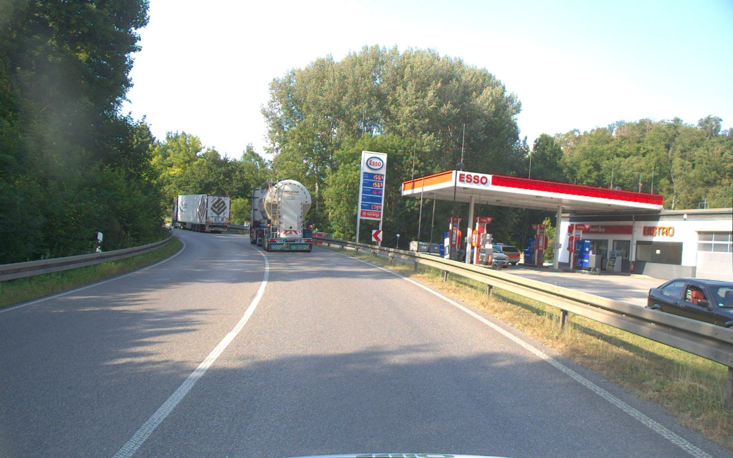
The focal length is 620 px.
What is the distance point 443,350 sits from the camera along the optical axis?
7.76 metres

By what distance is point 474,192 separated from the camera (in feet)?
139

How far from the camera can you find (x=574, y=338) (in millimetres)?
8503

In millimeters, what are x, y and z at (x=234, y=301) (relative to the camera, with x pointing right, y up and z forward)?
(-2755, -1464, 12358)

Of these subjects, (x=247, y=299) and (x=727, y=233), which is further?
(x=727, y=233)

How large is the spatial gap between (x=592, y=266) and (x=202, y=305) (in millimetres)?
40773

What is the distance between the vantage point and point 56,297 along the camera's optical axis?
12809 millimetres

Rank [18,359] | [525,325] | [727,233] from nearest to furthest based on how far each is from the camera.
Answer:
[18,359]
[525,325]
[727,233]

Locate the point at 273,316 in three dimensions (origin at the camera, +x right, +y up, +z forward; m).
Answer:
(-1.67, -1.47, 10.41)

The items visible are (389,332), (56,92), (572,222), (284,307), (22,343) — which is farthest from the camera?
(572,222)

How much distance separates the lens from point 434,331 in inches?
367

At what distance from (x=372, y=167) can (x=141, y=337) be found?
1396 inches

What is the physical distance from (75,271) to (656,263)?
37.4m

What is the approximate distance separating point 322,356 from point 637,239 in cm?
4128

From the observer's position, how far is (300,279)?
1776cm

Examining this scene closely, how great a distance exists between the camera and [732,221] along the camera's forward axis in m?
36.1

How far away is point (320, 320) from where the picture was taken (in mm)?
10095

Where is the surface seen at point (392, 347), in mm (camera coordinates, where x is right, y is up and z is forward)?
(260, -1503, 7969)

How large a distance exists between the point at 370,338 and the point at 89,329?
13.2 feet

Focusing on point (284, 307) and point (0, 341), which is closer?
point (0, 341)

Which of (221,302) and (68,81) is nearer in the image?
(221,302)

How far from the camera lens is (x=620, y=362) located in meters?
6.94

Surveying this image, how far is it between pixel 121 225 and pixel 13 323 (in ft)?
67.3
